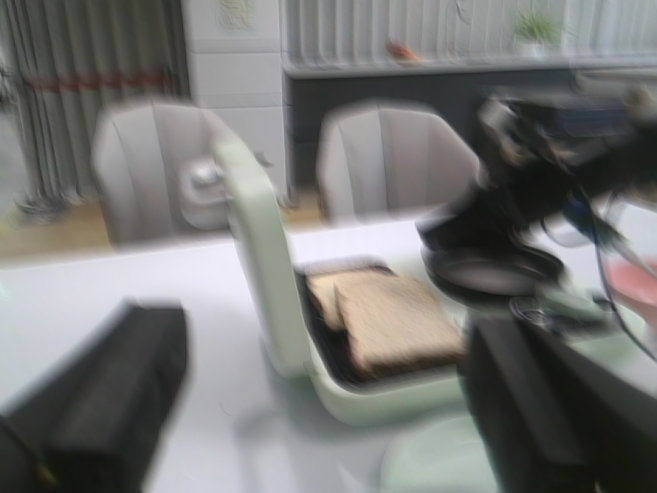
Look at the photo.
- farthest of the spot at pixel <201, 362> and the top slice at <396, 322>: The spot at pixel <201, 362>.
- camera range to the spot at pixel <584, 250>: 33.7in.
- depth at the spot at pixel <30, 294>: 29.3in.
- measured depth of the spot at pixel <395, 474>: 16.0in.
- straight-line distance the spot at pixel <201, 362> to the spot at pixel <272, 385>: 3.7in.
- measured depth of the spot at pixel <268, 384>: 21.3in.
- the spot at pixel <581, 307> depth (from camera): 18.9in.
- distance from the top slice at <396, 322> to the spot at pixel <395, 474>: 5.3in.
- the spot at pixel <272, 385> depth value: 21.2in.
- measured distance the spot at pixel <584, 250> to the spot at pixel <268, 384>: 23.5in.
